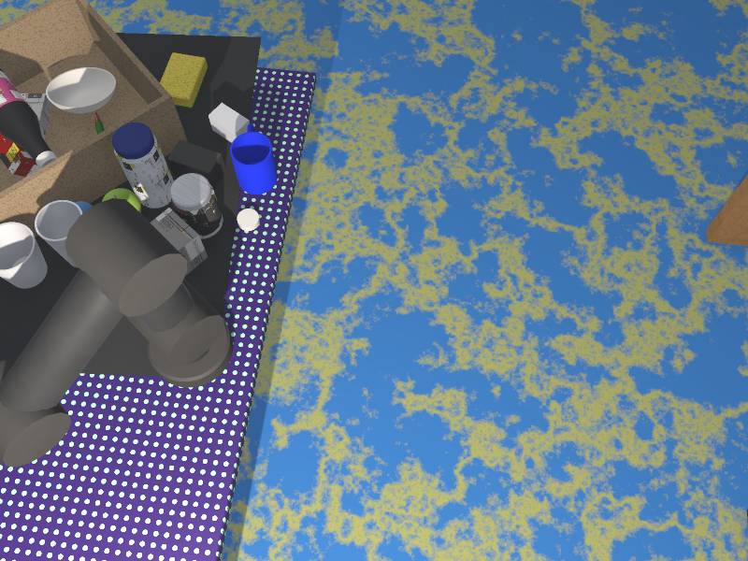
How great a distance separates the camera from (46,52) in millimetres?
1370

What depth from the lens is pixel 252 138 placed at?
1.25 metres

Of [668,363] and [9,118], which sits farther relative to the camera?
[668,363]

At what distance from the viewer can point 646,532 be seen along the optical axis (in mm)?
1697

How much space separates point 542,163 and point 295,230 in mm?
690

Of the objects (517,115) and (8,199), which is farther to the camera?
(517,115)

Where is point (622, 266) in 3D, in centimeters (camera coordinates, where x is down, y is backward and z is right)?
(-3.7, -198.2, 62.7)

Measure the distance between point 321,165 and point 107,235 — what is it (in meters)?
1.31

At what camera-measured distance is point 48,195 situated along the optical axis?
3.943 feet

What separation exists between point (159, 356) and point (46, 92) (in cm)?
53.0

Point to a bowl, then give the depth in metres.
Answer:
(81, 90), 1.371 metres

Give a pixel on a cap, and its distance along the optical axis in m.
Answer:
[248,220], 1.252 m

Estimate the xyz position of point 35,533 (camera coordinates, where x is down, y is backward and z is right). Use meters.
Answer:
(0.339, -1.053, -0.454)

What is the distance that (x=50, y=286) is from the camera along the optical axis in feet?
3.98

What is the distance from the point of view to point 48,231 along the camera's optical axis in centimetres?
117.2

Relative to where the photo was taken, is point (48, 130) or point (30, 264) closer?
point (30, 264)

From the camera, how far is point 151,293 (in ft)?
2.86

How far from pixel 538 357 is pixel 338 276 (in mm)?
527

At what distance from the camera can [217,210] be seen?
3.986 feet
